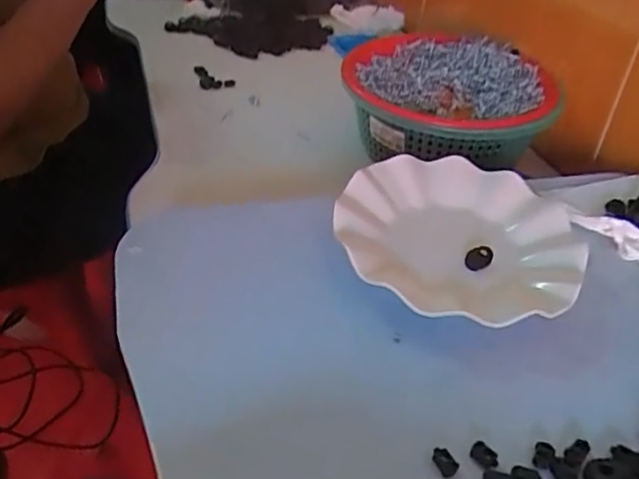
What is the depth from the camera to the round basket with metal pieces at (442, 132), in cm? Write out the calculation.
Opposite edges: (341, 80), (562, 97)
Real span across the line of sight ≈ 24.9 cm
Span in pixels = √((562 - 341)² + (97 - 80)²) = 222 px
Focal length ≈ 630 px
Depth = focal length × real span / span in pixels = 630 × 24.9 / 222 = 70.7 cm
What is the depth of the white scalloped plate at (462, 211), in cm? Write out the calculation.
Opposite edges: (332, 217), (586, 261)
Real span across the line of sight ≈ 19.5 cm
Span in pixels = √((586 - 332)² + (261 - 217)²) = 258 px
Depth = focal length × real span / span in pixels = 630 × 19.5 / 258 = 47.6 cm
